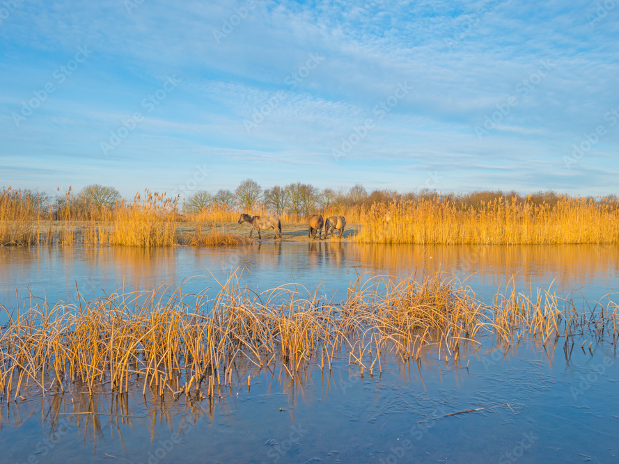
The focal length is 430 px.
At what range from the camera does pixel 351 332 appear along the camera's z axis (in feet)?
14.6

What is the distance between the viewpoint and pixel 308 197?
120ft

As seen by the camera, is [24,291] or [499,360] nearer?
[499,360]

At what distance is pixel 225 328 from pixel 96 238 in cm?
1200

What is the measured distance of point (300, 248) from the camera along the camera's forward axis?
1427 centimetres

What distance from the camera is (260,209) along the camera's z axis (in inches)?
803

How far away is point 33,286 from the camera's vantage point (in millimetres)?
6365

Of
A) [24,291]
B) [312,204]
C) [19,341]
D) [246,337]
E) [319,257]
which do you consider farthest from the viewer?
[312,204]

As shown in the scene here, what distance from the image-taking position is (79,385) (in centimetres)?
317

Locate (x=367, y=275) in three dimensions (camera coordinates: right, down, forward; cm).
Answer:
(106, 79, 781)

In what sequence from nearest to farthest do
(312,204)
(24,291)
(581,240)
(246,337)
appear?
1. (246,337)
2. (24,291)
3. (581,240)
4. (312,204)

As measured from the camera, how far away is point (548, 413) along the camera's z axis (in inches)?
104

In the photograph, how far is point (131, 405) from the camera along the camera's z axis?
285cm

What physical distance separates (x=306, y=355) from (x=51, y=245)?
13.0 m

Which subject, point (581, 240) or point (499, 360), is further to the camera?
point (581, 240)

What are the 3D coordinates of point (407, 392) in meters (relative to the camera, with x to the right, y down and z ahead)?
(0.68, 1.10, 2.98)

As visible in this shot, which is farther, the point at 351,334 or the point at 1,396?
the point at 351,334

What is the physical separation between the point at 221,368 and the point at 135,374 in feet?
2.12

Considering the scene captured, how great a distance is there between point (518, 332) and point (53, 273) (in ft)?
24.4

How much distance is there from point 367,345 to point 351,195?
39847 millimetres

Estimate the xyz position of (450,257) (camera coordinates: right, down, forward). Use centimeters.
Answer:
(359, 64, 1099)

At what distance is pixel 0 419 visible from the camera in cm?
266

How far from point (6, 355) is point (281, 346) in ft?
6.90
